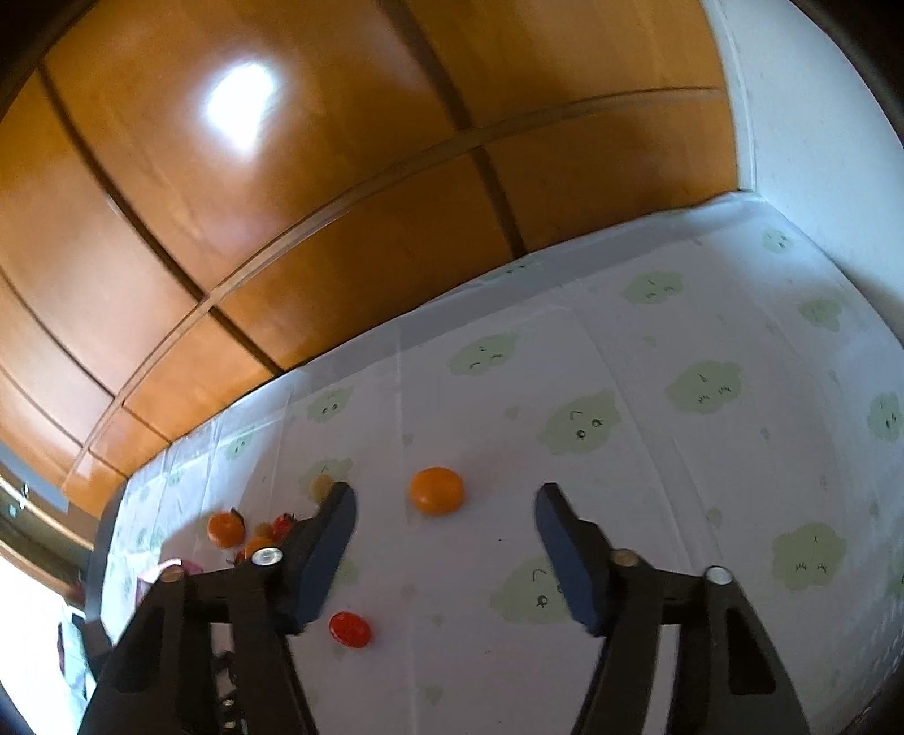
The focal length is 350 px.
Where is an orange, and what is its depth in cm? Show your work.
Location: (434, 491)
Endpoints: (436, 467), (436, 515)
Size in pixels = 515 - 467 = 48 px
True size ≈ 3.4 cm
Depth = focal length * true size / size in pixels = 350 * 3.4 / 48 = 24.8 cm
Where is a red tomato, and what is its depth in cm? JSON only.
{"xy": [350, 628], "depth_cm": 19.5}
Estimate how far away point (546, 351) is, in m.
0.292
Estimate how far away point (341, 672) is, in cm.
19.0
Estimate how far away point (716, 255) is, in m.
0.264
